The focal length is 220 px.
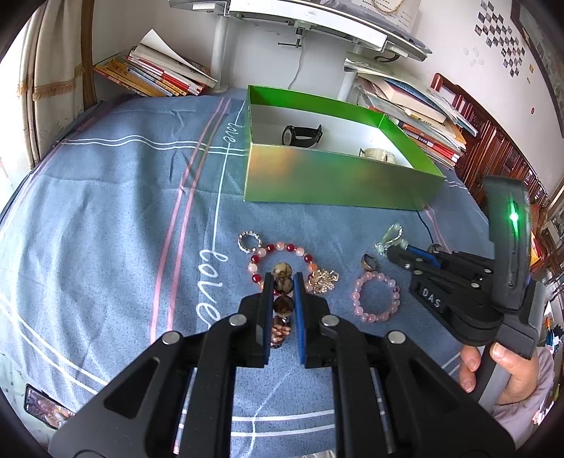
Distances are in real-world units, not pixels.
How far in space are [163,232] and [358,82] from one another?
0.53 m

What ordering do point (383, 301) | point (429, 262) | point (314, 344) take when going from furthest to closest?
1. point (383, 301)
2. point (429, 262)
3. point (314, 344)

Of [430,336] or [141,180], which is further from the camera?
[141,180]

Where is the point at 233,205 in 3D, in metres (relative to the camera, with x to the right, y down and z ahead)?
(-0.052, -0.019, 0.228)

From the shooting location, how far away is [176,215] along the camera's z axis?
20.4 cm

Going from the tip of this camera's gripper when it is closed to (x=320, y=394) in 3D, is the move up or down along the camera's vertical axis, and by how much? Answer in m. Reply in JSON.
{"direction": "down", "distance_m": 0.095}

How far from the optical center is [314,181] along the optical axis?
22.3 cm

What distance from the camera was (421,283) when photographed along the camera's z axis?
0.440 ft

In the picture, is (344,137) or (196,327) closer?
(196,327)

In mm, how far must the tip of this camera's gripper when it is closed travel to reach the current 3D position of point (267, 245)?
75

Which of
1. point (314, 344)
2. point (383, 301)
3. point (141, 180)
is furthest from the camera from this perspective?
point (141, 180)

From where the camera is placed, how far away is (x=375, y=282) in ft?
0.66

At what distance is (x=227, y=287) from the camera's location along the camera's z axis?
0.17m

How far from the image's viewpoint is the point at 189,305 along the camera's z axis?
0.501 feet

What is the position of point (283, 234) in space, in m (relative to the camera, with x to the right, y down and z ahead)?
(0.002, 0.010, 0.218)

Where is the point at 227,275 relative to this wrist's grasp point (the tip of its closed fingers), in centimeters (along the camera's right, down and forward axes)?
(-4.6, 0.9, 4.7)

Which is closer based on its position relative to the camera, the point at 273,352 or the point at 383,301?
the point at 273,352

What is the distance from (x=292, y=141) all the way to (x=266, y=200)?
4.85 inches

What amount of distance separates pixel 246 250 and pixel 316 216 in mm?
92

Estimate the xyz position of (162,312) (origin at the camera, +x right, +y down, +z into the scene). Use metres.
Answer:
(-0.094, 0.070, 0.142)

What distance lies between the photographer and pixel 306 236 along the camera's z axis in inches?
8.77

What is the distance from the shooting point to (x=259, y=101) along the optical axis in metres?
0.33

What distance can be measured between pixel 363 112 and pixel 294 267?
0.34 meters

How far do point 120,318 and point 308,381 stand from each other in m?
0.16

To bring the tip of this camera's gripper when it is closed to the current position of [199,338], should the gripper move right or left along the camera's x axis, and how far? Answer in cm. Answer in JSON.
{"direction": "left", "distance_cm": 3.0}

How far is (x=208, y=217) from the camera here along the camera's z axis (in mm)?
212

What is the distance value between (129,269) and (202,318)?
81 millimetres
